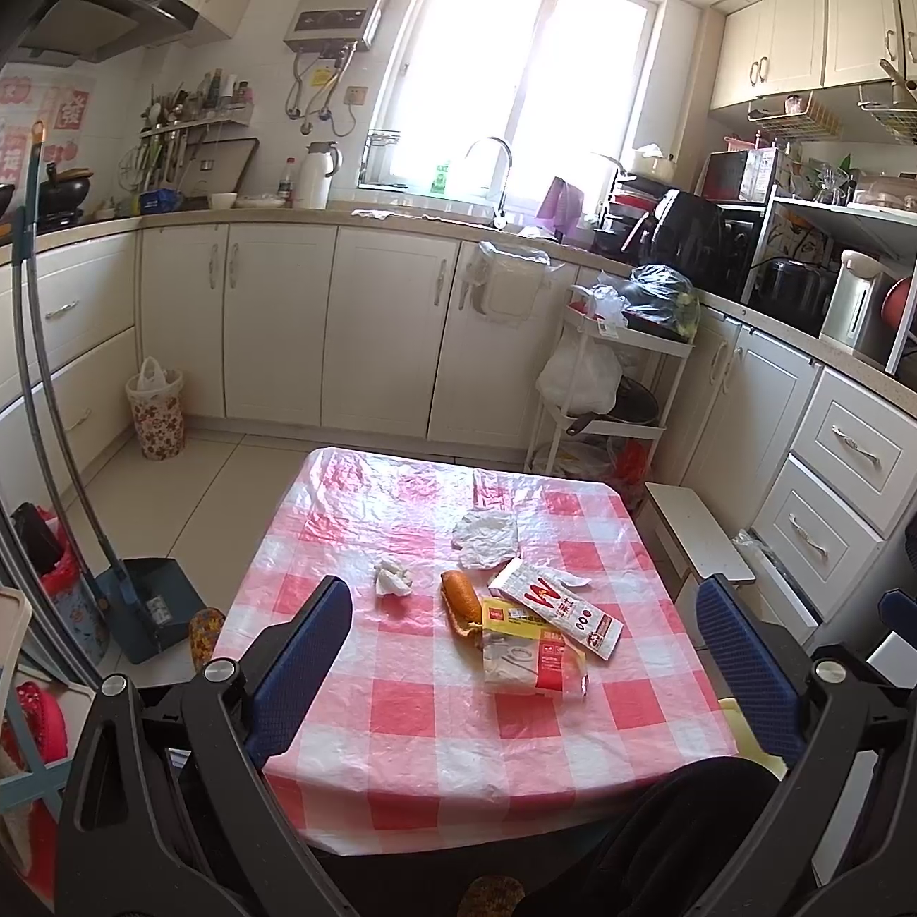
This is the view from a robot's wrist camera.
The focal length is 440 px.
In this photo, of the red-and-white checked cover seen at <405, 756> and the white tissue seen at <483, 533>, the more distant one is the white tissue.
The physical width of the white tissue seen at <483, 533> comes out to 0.080 m.
